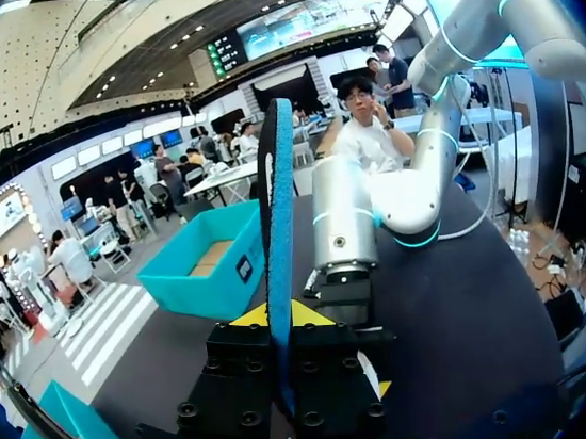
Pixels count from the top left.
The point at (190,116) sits 648 cm from the camera.
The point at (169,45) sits 385 cm from the camera.
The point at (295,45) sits 489 cm from the camera.
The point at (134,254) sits 344 cm from the camera.
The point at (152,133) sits 567 cm from the camera.
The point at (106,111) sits 434 cm from the camera.
